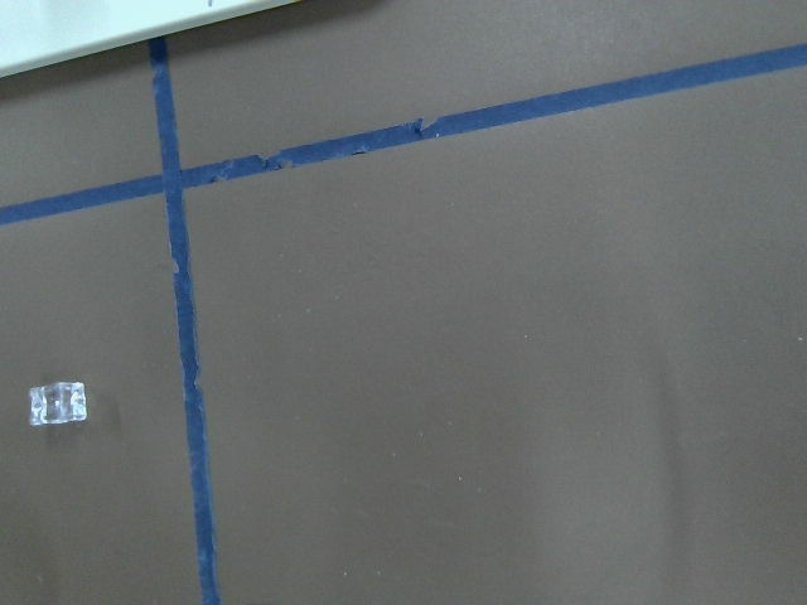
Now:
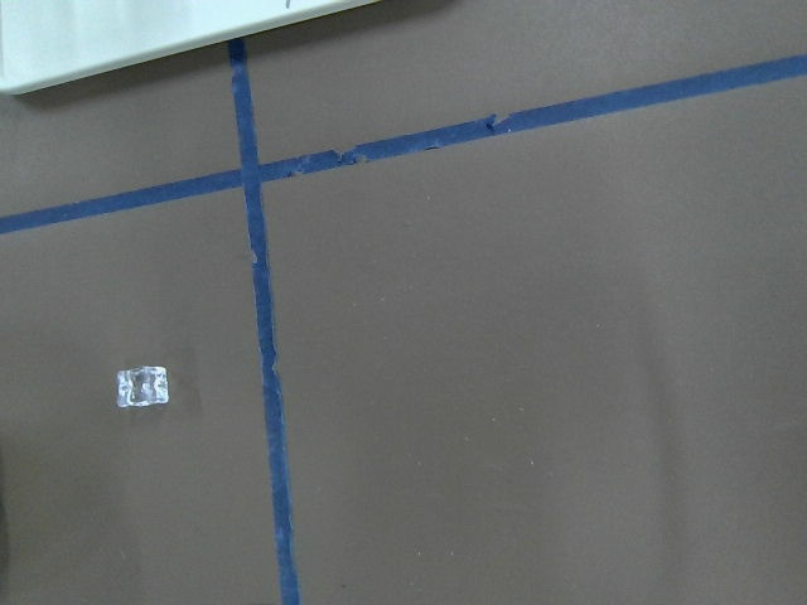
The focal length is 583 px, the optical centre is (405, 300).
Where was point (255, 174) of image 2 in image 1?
[176, 180]
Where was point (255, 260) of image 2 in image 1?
[176, 270]
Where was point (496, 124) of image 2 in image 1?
[423, 128]
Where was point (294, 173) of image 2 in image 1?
[217, 178]
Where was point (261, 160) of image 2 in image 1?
[183, 165]
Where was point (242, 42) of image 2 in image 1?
[164, 42]
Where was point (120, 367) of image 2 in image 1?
[34, 384]
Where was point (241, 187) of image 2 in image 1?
[162, 193]
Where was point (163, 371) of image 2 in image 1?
[80, 386]
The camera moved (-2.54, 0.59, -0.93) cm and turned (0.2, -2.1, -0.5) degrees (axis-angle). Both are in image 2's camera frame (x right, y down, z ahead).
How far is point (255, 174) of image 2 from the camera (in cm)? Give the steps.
Same point in image 1: (176, 180)
Lens distortion: small
With the camera's turn undone = (176, 180) rotated by (-0.2, 2.1, 0.5) degrees = (202, 182)
Disparity in x = 202 − 255 = -53 px
Pixels from centre = 202 − 405 = -203 px
Depth = (focal length × move right − pixels from centre × move ahead) ÷ disparity = (583 × (-2.54) − (-203) × (-0.93)) ÷ (-53) = (-1480.82 − 188.79) ÷ (-53) = -1669.61 ÷ (-53) = 31.5 cm
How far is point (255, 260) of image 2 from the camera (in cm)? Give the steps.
Same point in image 1: (176, 270)
Lens distortion: small
With the camera's turn undone = (176, 270) rotated by (-0.2, 2.1, 0.5) degrees = (201, 271)
Disparity in x = 201 − 255 = -54 px
Pixels from centre = 201 − 405 = -204 px
Depth = (focal length × move right − pixels from centre × move ahead) ÷ disparity = (583 × (-2.54) − (-204) × (-0.93)) ÷ (-54) = (-1480.82 − 189.72) ÷ (-54) = -1670.54 ÷ (-54) = 30.9 cm
